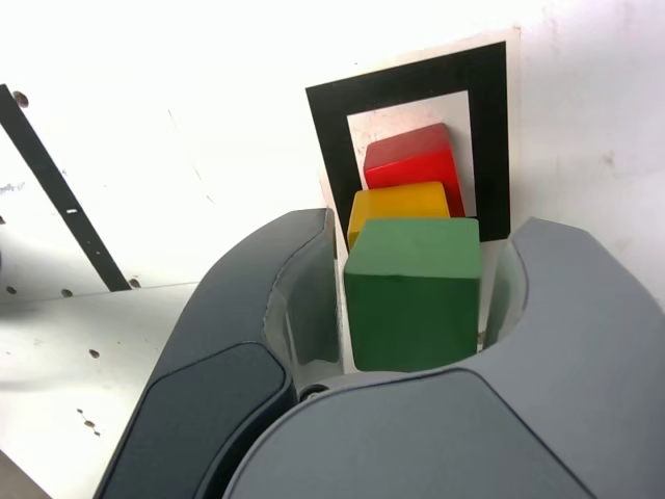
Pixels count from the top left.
Query: Where along the depth axis is the spot at pixel column 484, row 80, counting from the camera? I need it in millimetres. No need to be exact. Number only.
Result: 195
Query: From the camera's point of view, is the spot at pixel column 472, row 43 or the spot at pixel column 537, row 448 farther away?
Result: spot at pixel column 472, row 43
Query: Estimate how far from the lens the spot at pixel column 116, row 333 is. I need it in millimetres. No need to be exact. Number only.
Result: 334
Query: the depth at the spot at pixel column 104, row 124? I need it in millimetres. No need to be exact. Number only.
Result: 237
Query: how far away is the spot at pixel column 116, row 333 from the spot at pixel column 104, row 124
I need it in millimetres. No need to be exact. Number only.
Result: 178
Query: Determine whether the spot at pixel column 91, row 176 or the spot at pixel column 174, row 400 is closer to the camera.
Result: spot at pixel column 174, row 400
Query: Tell me how far it is between the spot at pixel column 91, row 176 and the spot at pixel column 472, row 43. I need it in millimetres. No need to be exact. Number only.
Result: 234
Query: What's the spatial distance between the spot at pixel column 174, row 400 and the spot at pixel column 484, row 80? I need it in millimetres. No need to be exact. Number only.
Result: 195
